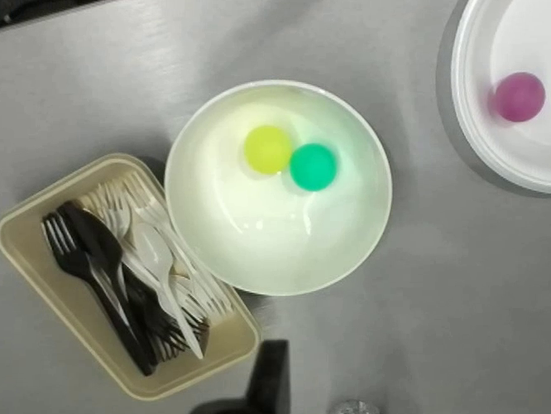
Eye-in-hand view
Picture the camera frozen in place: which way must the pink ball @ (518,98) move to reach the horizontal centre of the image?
Left
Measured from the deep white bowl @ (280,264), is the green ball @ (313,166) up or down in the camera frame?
Up
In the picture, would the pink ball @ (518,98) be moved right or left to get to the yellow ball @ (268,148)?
Left
